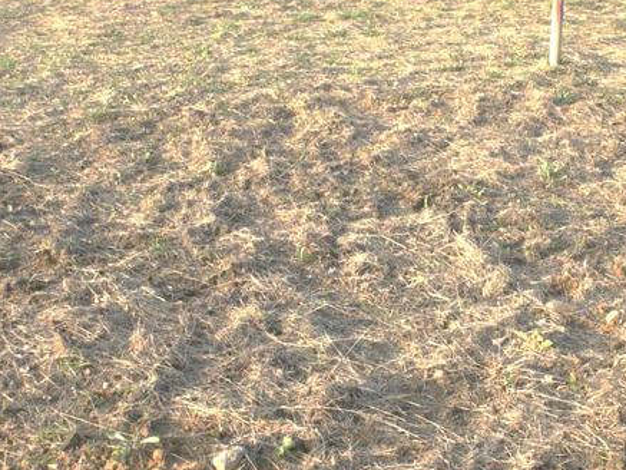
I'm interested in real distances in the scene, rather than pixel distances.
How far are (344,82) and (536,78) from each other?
204 cm

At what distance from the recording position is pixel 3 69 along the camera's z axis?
37.6 feet

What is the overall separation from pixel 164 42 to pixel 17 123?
378cm

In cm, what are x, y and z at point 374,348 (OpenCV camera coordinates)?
(33, 61, 529)

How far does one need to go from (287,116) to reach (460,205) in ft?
8.86

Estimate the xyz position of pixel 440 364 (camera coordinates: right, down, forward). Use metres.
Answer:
(0.65, 0.66, 5.05)

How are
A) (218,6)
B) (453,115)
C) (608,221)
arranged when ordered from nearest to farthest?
(608,221) → (453,115) → (218,6)

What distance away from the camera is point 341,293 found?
19.5 ft

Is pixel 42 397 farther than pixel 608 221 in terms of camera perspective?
No

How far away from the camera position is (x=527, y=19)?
13979mm

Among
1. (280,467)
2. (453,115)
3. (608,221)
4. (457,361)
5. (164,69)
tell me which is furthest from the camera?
(164,69)

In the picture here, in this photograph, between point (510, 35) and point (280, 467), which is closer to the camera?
point (280, 467)

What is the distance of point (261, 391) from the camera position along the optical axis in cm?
483

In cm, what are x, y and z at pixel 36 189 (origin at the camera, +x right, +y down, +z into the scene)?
(-202, -32, 766)

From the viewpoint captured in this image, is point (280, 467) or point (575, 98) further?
point (575, 98)

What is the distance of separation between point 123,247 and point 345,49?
623 centimetres

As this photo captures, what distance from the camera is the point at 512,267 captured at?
245 inches

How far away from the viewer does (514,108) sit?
9516 millimetres

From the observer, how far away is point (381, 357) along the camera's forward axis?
17.0ft

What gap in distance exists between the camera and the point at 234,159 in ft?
26.9

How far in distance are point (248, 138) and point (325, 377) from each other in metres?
4.13

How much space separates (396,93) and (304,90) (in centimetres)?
92

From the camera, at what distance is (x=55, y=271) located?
6248mm
